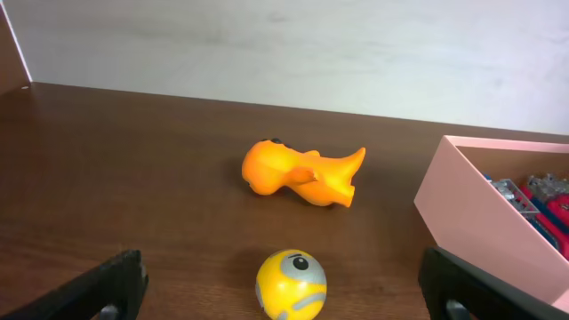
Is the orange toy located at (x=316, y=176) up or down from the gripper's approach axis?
down
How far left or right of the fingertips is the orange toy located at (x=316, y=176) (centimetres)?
3.4 right
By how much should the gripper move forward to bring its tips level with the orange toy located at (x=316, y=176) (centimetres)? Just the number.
21.0
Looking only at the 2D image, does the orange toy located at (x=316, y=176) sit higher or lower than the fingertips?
higher
